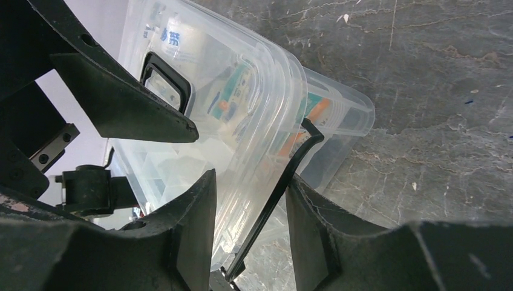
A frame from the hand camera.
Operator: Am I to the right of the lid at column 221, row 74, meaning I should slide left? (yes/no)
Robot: Yes.
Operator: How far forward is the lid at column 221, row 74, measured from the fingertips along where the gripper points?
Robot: 4.6 cm.
